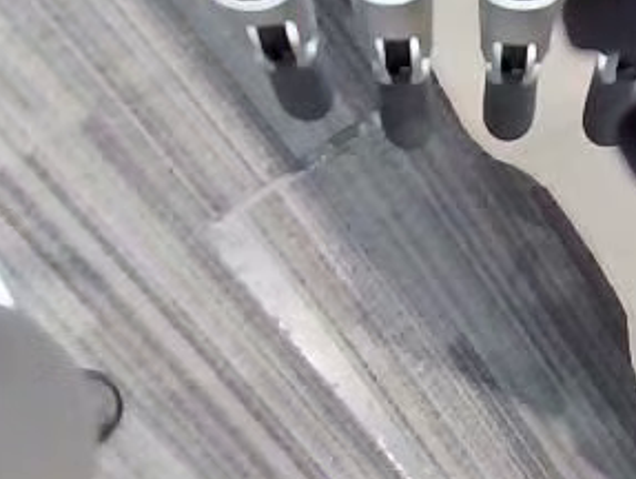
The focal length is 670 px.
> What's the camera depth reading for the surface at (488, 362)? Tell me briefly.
I'd estimate 63.9 cm.
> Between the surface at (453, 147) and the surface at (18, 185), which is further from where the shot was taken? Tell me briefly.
The surface at (453, 147) is farther.
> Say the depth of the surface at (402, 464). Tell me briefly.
Approximately 61.2 cm.
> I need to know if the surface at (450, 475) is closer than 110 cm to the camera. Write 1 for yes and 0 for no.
1
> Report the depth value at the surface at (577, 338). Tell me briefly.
Maybe 66.4 cm.
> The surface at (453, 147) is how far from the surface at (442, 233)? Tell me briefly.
Around 8.7 cm, point to point.
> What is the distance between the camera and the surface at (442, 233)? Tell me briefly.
The surface at (442, 233) sits about 63.9 cm away.
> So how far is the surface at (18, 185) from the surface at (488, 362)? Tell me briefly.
About 41.8 cm, straight-line.
